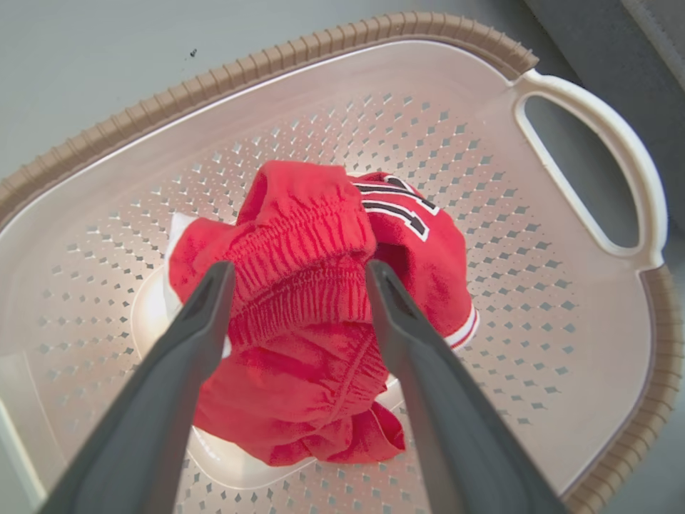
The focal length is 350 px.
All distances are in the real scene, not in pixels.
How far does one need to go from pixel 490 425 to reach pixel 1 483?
0.529 ft

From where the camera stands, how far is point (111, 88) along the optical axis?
11.47 inches

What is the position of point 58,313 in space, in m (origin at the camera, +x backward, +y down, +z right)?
(-0.164, 0.029, -0.144)

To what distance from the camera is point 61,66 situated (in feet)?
0.936

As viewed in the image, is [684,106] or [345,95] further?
[684,106]

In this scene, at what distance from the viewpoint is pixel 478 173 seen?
0.773 feet

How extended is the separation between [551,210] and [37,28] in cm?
45.5

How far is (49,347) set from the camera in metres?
0.155

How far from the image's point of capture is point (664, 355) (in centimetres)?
17.1

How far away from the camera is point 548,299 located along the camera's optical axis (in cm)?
23.2

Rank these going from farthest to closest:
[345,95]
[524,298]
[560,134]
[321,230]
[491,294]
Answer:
[560,134], [491,294], [524,298], [345,95], [321,230]

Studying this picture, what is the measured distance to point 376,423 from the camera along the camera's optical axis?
0.216 meters

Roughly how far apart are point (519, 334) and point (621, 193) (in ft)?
0.758

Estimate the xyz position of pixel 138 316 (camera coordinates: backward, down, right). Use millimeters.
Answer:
(-243, 44, -149)

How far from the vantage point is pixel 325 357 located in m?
0.144

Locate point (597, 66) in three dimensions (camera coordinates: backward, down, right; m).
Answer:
(-0.318, -0.172, 0.230)

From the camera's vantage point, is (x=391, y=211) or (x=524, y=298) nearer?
(x=391, y=211)

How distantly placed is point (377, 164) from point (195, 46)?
214 millimetres

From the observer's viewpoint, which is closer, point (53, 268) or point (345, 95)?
point (53, 268)

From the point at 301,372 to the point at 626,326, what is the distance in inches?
6.65

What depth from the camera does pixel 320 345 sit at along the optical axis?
14.0 centimetres

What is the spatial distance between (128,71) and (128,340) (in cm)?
24.5

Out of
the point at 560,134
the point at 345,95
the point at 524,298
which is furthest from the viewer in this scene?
the point at 560,134
